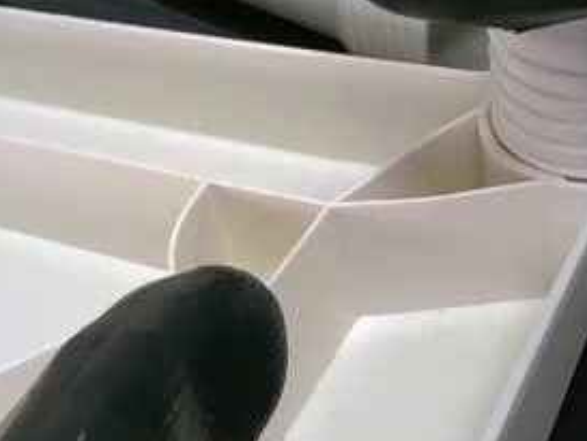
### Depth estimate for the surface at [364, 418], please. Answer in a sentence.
Relative to the camera, the surface at [364, 418] sits at a depth of 16.9 centimeters.

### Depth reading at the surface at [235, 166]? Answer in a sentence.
From where the picture was taken, the surface at [235, 166] is about 23.4 centimeters away.

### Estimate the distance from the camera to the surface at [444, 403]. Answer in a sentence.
The surface at [444, 403] is at a depth of 16.7 centimeters.

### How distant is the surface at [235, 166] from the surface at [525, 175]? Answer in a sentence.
The vector from the surface at [525, 175] to the surface at [235, 166] has a length of 9.0 centimeters.

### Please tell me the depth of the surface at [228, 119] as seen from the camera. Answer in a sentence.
Along the camera's viewing axis, the surface at [228, 119] is 23.4 centimeters out.

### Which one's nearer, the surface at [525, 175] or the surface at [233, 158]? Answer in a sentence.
Looking at the surface at [525, 175] and the surface at [233, 158], the camera sits closer to the surface at [525, 175].

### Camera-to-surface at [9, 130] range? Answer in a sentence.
The scene depth at the surface at [9, 130] is 26.9 centimeters.

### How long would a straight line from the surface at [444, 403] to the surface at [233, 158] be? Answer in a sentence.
The 3D distance between the surface at [444, 403] and the surface at [233, 158] comes to 9.7 centimeters.

